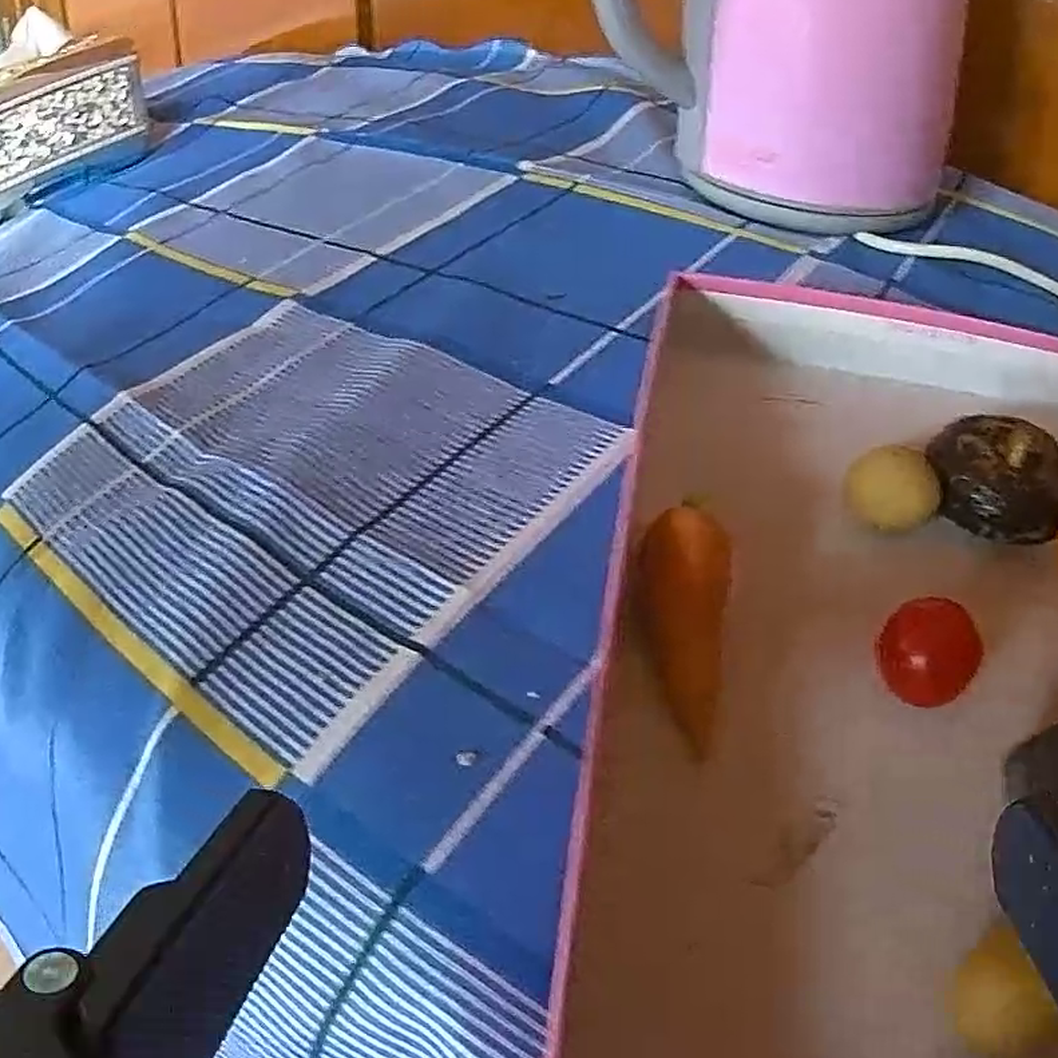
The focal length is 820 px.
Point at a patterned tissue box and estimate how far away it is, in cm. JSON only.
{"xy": [4, 131], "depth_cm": 36.8}
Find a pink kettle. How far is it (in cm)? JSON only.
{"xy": [815, 76], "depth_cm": 32.7}
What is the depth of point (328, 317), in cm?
30.7
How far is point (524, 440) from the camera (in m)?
0.26
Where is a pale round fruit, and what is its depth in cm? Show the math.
Location: (890, 487)
Endpoints: (892, 446), (892, 533)
Span in pixels = 533 - 446 = 87 px
Actual span ≈ 2.4 cm
Depth = focal length × actual span / span in pixels = 820 × 2.4 / 87 = 22.6 cm
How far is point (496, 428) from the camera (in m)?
0.26
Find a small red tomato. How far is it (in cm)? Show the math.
Location: (926, 645)
Endpoints: (893, 694), (964, 608)
Span in pixels = √((964 - 893)² + (694 - 608)²) = 112 px
Actual span ≈ 2.6 cm
Depth = focal length × actual span / span in pixels = 820 × 2.6 / 112 = 19.0 cm
